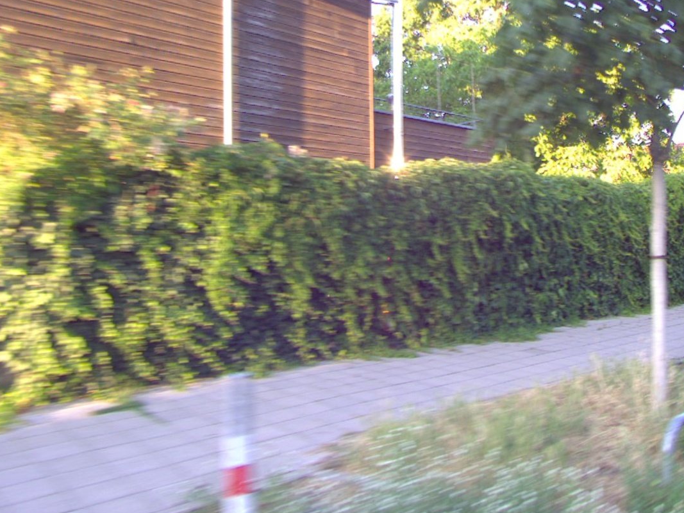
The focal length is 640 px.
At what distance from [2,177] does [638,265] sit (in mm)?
10191

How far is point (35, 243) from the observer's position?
5478mm

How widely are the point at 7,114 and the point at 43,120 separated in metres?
0.28

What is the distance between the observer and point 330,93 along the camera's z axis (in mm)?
10933

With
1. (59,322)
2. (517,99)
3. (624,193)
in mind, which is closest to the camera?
(517,99)

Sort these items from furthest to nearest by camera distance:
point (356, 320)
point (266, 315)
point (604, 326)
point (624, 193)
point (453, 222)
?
1. point (624, 193)
2. point (604, 326)
3. point (453, 222)
4. point (356, 320)
5. point (266, 315)

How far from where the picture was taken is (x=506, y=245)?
891cm

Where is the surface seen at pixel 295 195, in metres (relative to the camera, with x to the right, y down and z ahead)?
(-0.49, -0.63, 6.87)

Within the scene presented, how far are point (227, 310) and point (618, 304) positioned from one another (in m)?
7.55

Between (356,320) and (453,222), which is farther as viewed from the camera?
(453,222)

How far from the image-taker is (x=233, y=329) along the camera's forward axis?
258 inches

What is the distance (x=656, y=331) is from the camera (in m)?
8.92

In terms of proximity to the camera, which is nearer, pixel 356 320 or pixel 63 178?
pixel 63 178

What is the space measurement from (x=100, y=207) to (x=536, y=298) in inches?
250

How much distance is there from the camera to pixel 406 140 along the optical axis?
12384mm

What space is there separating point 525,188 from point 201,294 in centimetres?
484

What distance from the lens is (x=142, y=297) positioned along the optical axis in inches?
238

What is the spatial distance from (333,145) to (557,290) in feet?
14.4

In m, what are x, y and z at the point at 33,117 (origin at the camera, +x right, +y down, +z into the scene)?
(-2.69, -1.18, 5.75)

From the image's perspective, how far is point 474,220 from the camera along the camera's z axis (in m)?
8.31

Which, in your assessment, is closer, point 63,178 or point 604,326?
point 63,178

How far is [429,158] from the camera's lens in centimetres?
863

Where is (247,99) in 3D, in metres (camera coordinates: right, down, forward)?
(-1.46, -2.35, 9.92)
